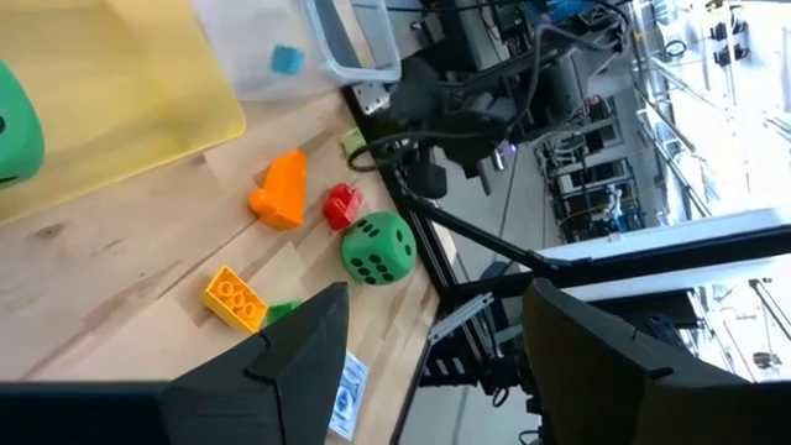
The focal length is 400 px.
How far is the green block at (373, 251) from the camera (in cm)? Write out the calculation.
Real size ≈ 10.5 cm
Edges: (345, 266), (411, 233)
Size in the image = √((411 - 345)² + (266 - 233)²) = 74 px
Distance from the camera = focal length · real size / size in the image = 400 · 10.5 / 74 = 56.8 cm
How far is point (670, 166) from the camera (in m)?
4.593
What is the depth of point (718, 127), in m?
4.374
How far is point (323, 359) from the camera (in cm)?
8.2
